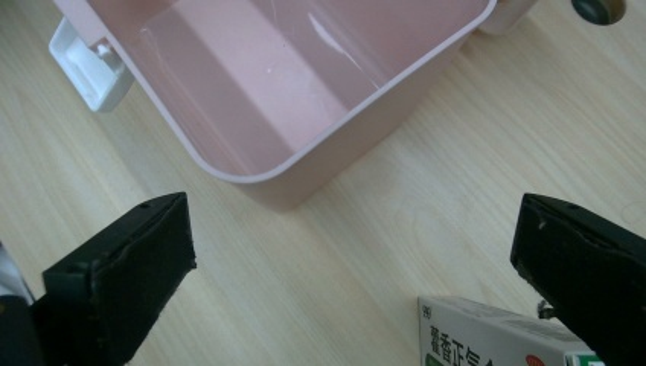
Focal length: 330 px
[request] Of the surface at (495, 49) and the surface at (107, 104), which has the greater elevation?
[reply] surface at (107, 104)
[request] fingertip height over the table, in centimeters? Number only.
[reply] 14.1
